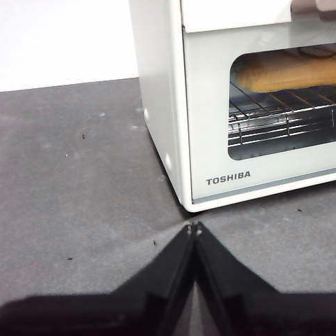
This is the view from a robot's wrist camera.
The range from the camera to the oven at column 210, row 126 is 24.0 centimeters.
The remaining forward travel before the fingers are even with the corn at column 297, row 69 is 24.4 centimeters.
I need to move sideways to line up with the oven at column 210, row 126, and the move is 1.1 centimeters right.
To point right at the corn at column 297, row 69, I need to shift 10.7 centimeters right and 5.2 centimeters up.
